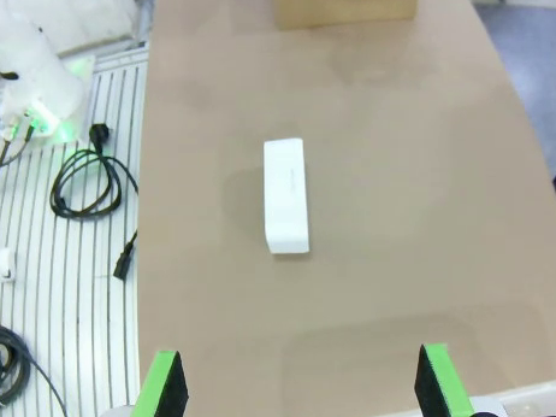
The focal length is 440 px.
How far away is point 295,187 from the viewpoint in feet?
1.669

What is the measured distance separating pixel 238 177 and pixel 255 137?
67 millimetres

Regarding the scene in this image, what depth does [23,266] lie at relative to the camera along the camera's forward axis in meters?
0.732

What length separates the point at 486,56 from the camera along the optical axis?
25.93 inches

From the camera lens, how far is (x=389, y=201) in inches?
22.30

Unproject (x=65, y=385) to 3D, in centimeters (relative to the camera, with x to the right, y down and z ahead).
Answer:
(-35.8, 28.8, 63.5)

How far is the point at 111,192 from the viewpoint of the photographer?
0.770m

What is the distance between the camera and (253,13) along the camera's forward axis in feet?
2.425

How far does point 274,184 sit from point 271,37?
1.075 feet

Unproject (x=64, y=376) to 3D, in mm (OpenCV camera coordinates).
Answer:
(-362, 276, 642)

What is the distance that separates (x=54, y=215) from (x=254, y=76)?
45.3 cm

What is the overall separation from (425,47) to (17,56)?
71.5 centimetres

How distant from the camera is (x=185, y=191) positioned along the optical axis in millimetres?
603

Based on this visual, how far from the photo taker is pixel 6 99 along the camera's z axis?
2.557 feet

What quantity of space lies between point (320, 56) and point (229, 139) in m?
0.207

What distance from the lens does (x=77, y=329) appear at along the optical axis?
67.3 cm

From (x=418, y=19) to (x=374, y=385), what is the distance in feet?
1.970

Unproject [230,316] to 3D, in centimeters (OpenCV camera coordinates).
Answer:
(-5.9, 13.1, 52.5)

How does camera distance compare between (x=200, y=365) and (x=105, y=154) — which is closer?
(x=200, y=365)

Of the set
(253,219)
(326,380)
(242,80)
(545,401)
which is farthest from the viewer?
(242,80)

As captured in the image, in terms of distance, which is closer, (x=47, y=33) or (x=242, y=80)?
(x=242, y=80)

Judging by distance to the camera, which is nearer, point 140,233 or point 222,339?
point 222,339

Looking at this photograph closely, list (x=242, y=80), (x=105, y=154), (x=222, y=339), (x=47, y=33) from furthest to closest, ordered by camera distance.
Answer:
(x=47, y=33) → (x=105, y=154) → (x=242, y=80) → (x=222, y=339)
